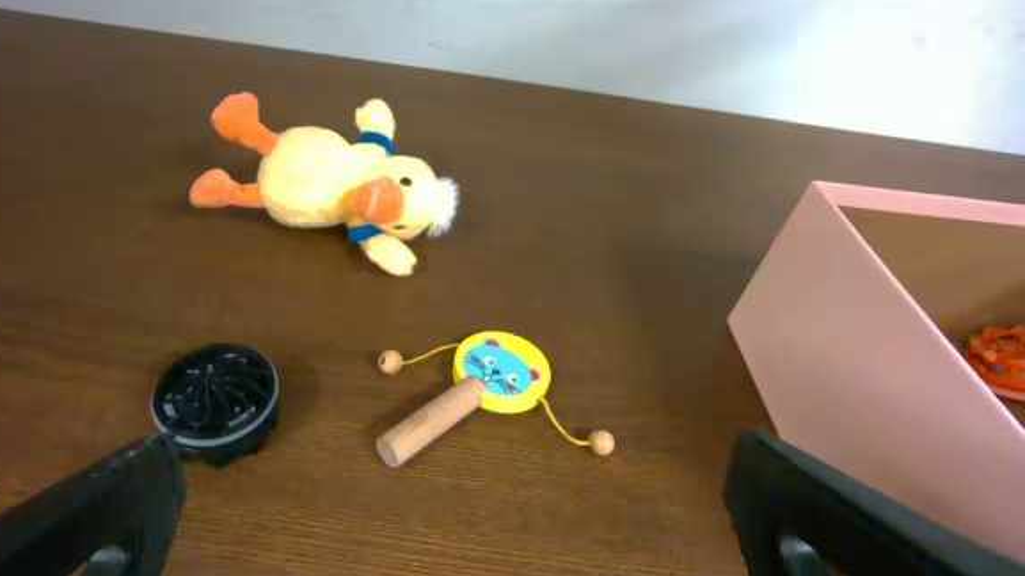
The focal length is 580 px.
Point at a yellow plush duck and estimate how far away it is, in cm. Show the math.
Pixel: (333, 184)
Endpoints: (215, 128), (455, 211)
Apparent size = √((455 - 215)² + (211 - 128)²) = 254 px
Actual size ≈ 15.3 cm
Distance from the camera = focal length × actual size / apparent size = 580 × 15.3 / 254 = 34.9 cm
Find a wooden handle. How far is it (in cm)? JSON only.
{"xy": [418, 429], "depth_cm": 25.1}
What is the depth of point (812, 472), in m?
0.07
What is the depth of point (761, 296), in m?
0.32
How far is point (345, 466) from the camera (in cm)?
24.9
